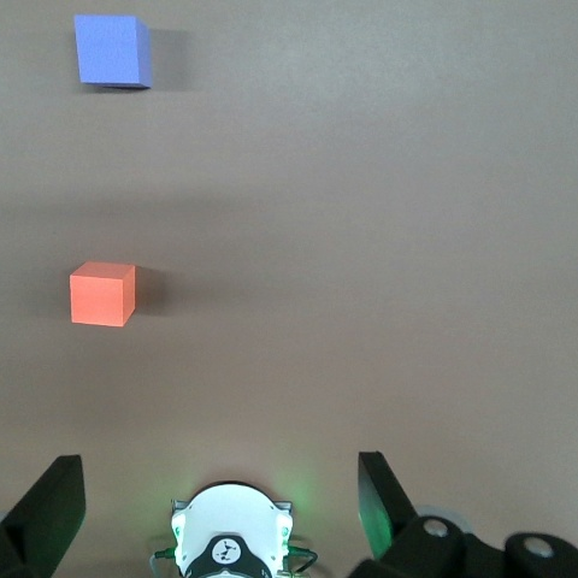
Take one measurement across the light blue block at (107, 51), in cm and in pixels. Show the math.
Physical size ≈ 7.2 cm
Edges: (77, 51), (149, 51)
Apparent size = 149 - 77 = 72 px
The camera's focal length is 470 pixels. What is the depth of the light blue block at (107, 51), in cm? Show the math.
Distance = focal length · physical size / apparent size = 470 · 7.2 / 72 = 47.0 cm
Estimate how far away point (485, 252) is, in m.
0.584
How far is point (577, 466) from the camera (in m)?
0.702
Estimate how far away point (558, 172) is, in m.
0.548
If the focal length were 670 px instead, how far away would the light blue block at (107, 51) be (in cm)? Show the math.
Distance = focal length · physical size / apparent size = 670 · 7.2 / 72 = 67.0 cm
